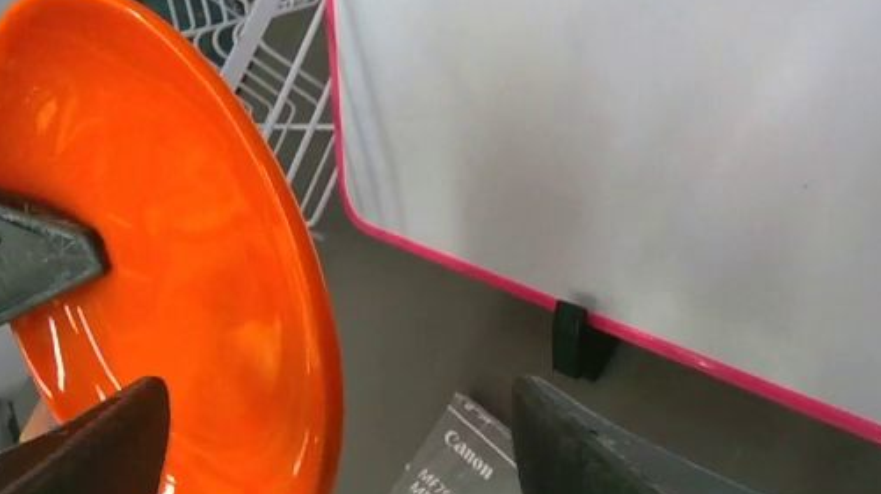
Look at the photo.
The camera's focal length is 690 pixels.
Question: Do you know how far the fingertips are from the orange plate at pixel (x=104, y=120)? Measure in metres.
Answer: My estimate: 0.094 m.

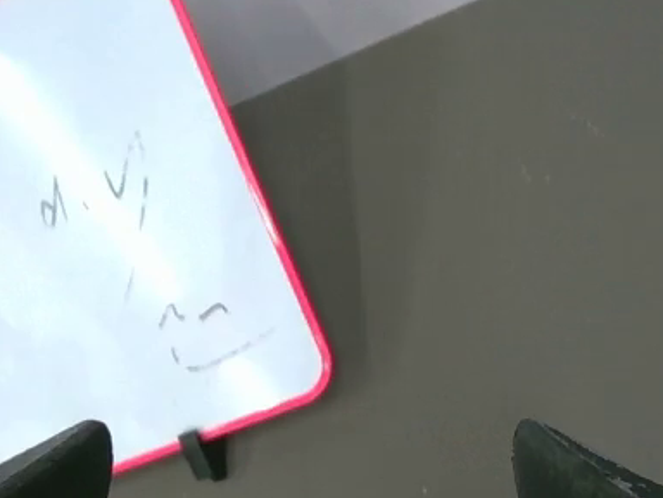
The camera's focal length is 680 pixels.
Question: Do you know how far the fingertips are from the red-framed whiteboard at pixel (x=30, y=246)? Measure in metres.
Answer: My estimate: 0.344 m.

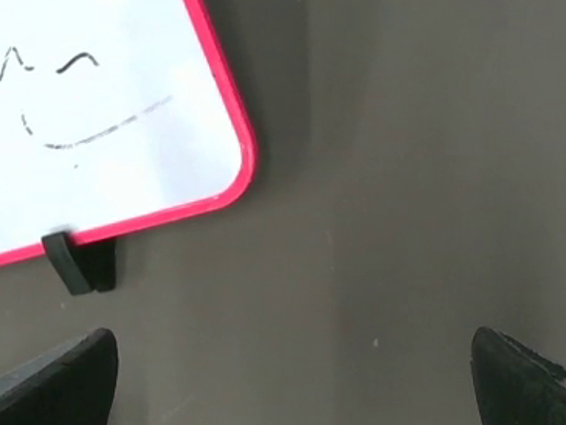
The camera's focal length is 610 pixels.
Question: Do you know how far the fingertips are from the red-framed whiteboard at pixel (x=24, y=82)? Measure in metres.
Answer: My estimate: 0.174 m.

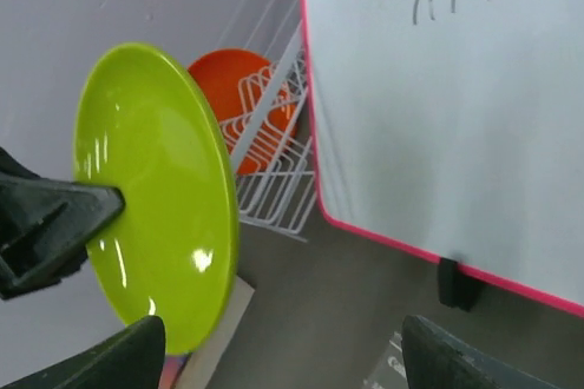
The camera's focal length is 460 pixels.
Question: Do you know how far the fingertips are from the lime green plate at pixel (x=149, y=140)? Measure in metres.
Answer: My estimate: 0.140 m.

